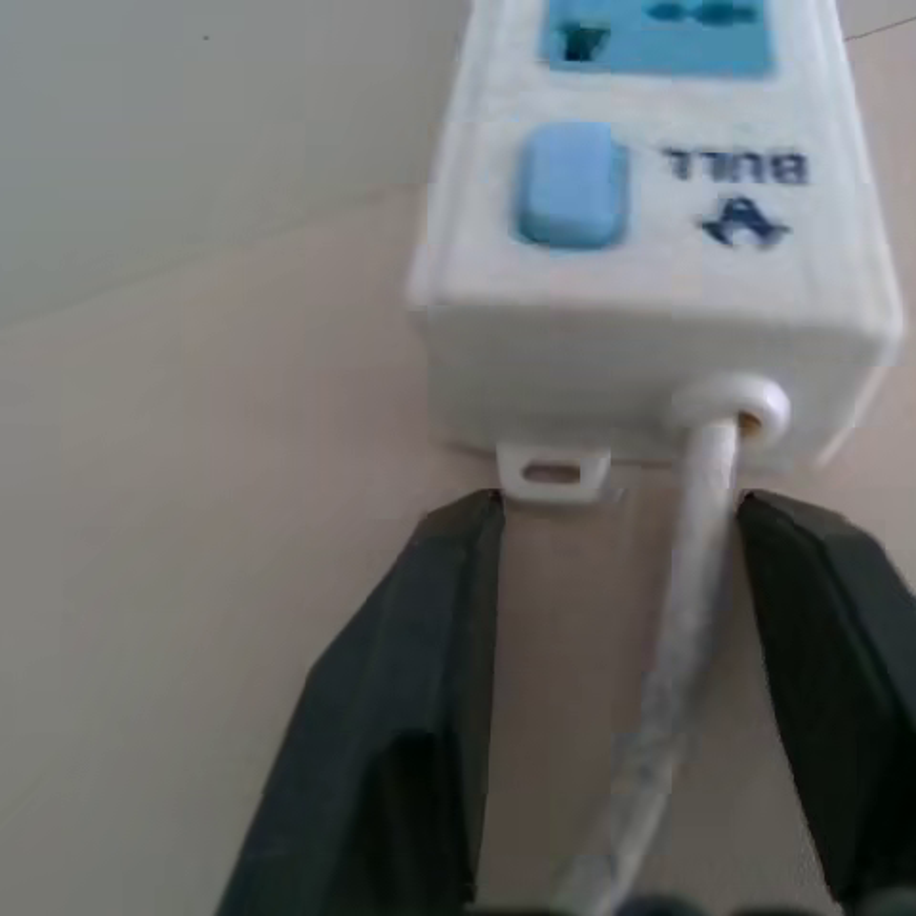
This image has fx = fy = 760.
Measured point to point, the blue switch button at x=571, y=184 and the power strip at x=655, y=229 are 1.1 centimetres apart.
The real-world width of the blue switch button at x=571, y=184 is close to 1.3 centimetres.
